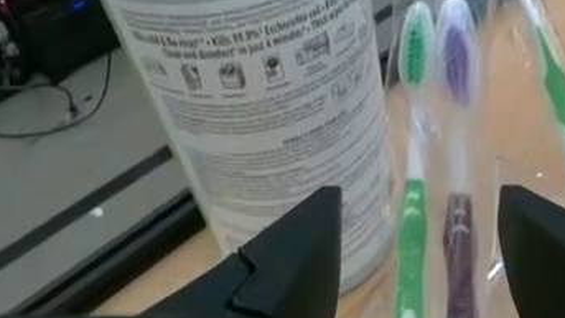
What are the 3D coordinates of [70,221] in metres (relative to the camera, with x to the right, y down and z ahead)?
(-0.584, 0.170, 1.623)

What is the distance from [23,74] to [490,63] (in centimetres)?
223.2

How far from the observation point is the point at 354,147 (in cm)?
23.1

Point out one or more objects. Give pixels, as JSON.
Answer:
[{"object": "clear holder", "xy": [434, 219]}]

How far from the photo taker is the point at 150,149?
178.5 cm

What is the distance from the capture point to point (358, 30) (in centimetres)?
20.4

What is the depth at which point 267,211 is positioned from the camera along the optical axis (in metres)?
0.239

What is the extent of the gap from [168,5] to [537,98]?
0.292 meters

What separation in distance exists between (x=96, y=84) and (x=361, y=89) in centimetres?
206.9

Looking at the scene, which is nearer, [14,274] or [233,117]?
[233,117]

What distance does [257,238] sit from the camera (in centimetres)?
8.3

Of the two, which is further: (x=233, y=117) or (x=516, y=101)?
(x=516, y=101)

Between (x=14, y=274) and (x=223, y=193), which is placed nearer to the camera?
(x=223, y=193)

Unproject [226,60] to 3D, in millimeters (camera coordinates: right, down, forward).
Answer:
(-19, -34, 186)

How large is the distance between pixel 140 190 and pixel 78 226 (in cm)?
18.6

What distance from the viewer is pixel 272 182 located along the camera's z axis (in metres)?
0.226

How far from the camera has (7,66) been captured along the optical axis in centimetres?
229.9

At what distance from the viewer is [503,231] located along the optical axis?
10.0 centimetres
